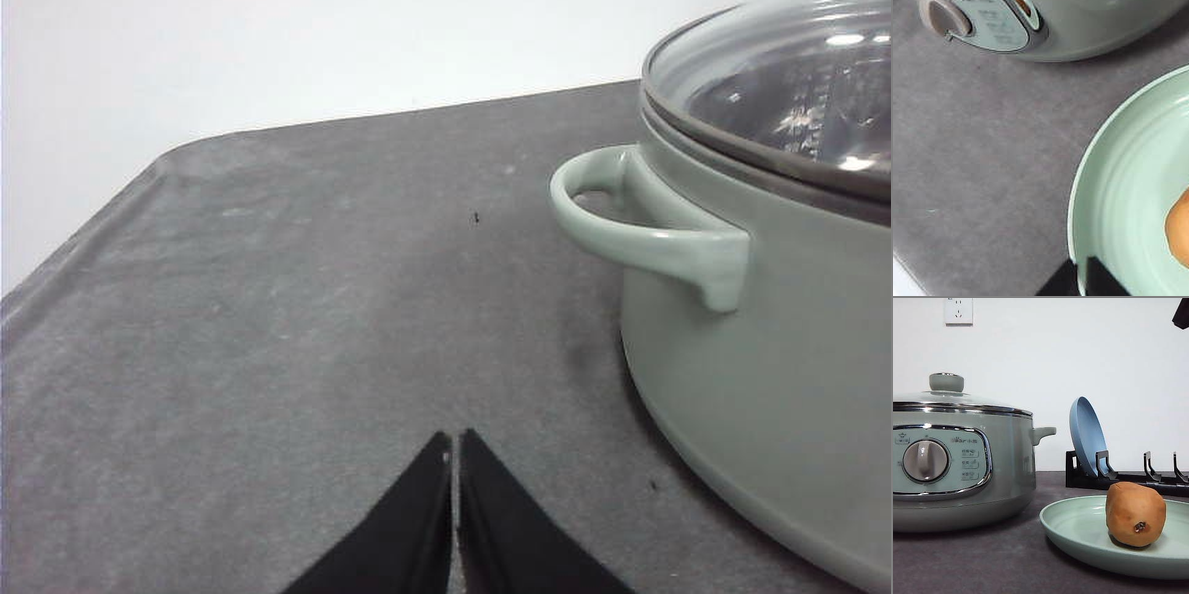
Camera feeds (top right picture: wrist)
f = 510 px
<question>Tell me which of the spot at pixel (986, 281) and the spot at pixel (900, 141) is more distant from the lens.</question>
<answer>the spot at pixel (900, 141)</answer>
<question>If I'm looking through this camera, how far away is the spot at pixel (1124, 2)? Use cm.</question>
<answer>~30.5cm</answer>
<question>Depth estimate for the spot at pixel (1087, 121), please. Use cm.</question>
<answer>~36.2cm</answer>
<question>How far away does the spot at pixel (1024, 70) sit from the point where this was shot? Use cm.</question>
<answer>~39.7cm</answer>
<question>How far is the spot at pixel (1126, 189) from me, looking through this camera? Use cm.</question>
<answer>~32.4cm</answer>
